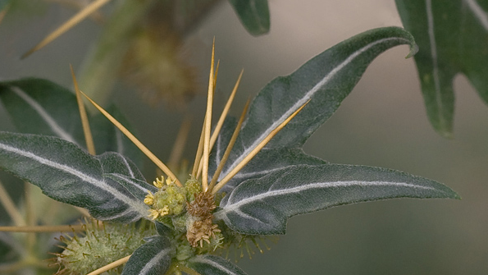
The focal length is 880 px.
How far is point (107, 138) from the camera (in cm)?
12.9
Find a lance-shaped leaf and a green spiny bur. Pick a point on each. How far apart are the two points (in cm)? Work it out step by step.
Lance-shaped leaf: pixel (316, 194), depth: about 9.3 cm
Green spiny bur: pixel (98, 247), depth: about 10.3 cm
Offset across the image: about 2.5 cm
Depth offset = 10.3 - 9.3 = 1.0 cm
Total distance = sqrt(offset across the image^2 + depth offset^2) = sqrt(2.5^2 + 1.0^2) = 2.7 cm
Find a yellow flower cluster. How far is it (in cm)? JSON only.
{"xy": [166, 199], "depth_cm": 9.9}
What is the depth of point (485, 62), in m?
0.123
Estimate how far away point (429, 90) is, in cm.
12.1
